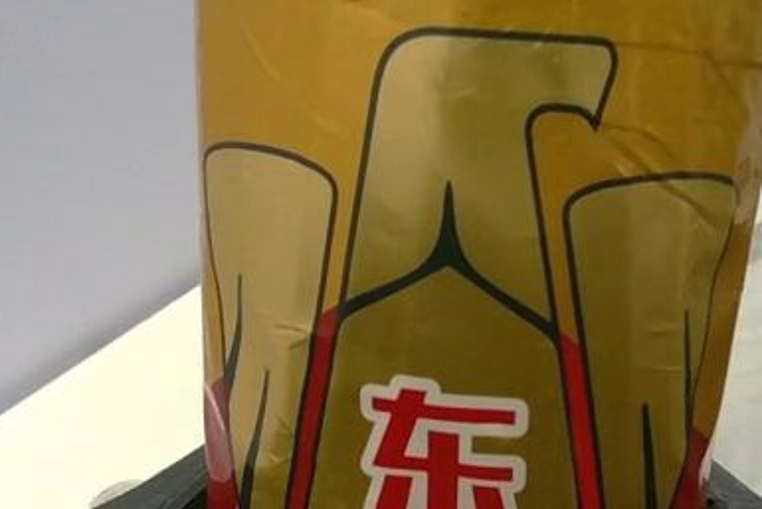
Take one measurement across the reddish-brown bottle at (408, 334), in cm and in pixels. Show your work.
Physical size ≈ 5.8 cm
Opposite edges: (206, 334), (733, 334)
Size in the image = 733 − 206 = 527 px
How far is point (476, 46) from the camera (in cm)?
7.4
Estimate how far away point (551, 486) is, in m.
0.087
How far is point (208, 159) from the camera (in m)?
0.091
